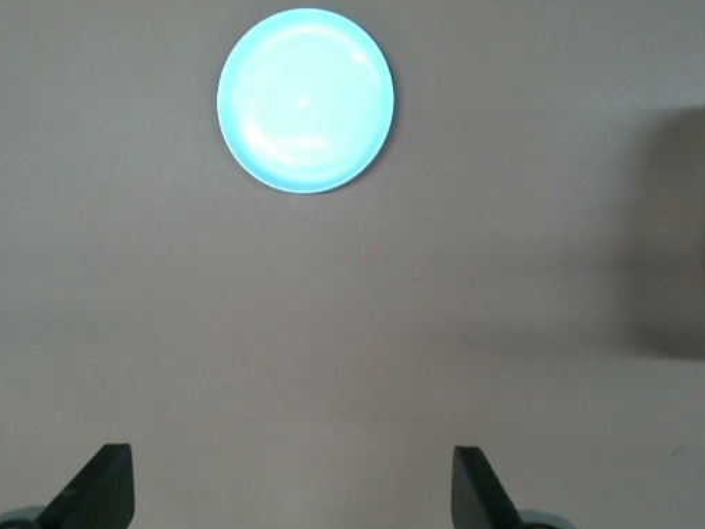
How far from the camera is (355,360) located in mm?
612

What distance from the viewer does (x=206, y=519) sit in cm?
65.6

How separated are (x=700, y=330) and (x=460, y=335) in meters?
0.245

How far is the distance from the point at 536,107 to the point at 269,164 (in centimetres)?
28.1

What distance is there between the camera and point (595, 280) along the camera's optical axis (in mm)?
579

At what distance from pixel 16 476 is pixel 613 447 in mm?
726

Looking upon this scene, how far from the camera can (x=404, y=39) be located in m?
0.561

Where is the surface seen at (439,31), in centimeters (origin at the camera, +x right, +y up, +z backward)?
(8.8, 23.7, -55.7)

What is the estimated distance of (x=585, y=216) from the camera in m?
0.571

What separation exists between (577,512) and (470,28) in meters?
0.539

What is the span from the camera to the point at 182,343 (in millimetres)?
626

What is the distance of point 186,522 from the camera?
65.9cm

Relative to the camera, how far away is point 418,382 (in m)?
0.610

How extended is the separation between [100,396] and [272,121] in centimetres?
39.1

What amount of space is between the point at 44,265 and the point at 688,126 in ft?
2.354

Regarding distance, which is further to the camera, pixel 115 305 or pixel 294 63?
pixel 115 305

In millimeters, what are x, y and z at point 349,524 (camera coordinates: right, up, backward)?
(-5, -310, -641)

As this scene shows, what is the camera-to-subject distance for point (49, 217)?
2.024 feet

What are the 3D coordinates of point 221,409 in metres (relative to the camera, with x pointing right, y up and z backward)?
(-0.155, -0.172, -0.633)

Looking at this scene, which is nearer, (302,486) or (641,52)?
(641,52)

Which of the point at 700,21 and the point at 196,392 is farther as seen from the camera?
the point at 196,392
